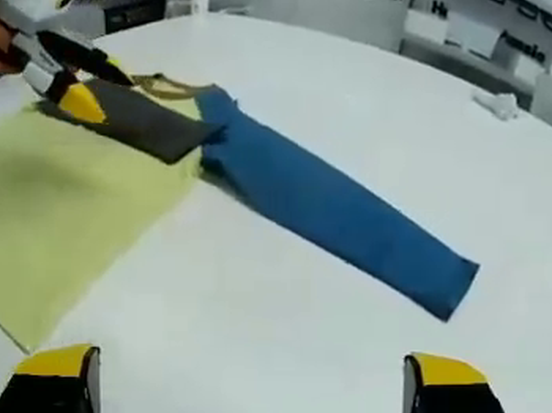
[INFO] pixel (73, 369) distance to camera: 7.6 centimetres
[INFO] camera proximity pixel (426, 16) vs pixel (491, 133): Pixel (491, 133)
[INFO] depth order pixel (188, 316) vs pixel (440, 22) - farther: Pixel (440, 22)
[INFO] distance from camera to pixel (70, 197): 29.3 centimetres
[INFO] depth at pixel (232, 328): 22.5 centimetres
[INFO] pixel (426, 16) to pixel (232, 328) straight line: 212.4 centimetres
